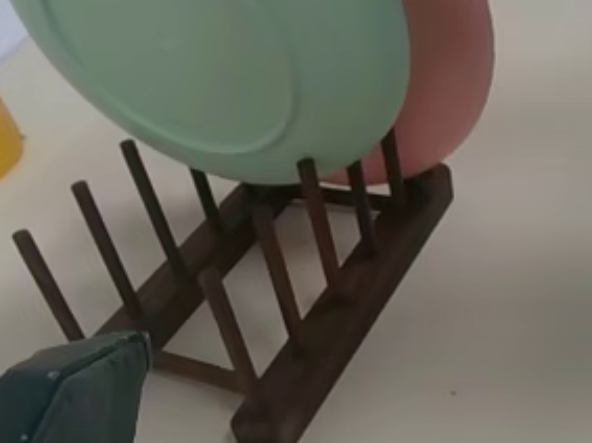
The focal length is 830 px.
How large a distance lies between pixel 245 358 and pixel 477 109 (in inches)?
6.63

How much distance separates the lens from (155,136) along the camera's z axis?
14.35 inches

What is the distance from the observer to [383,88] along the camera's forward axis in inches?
12.08

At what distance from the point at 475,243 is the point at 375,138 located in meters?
0.109

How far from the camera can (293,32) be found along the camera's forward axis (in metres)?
0.286

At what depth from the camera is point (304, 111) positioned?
1.031ft

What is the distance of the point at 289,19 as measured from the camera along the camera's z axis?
11.15 inches

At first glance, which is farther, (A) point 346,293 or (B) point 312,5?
(A) point 346,293

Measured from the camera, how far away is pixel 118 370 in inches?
3.67

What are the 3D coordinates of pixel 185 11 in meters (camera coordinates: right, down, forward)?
(-0.039, -0.074, 0.302)

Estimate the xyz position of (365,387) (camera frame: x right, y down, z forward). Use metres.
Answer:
(0.030, 0.071, 0.349)

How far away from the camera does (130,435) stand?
96 millimetres

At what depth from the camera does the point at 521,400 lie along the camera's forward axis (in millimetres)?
323

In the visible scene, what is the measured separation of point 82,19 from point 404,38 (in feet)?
0.409

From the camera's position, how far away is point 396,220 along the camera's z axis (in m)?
0.415

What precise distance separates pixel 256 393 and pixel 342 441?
0.135ft

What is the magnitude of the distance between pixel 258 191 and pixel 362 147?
0.435 ft

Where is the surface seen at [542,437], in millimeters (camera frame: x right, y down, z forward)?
(94, 83, 304)

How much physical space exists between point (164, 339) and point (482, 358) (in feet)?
0.491
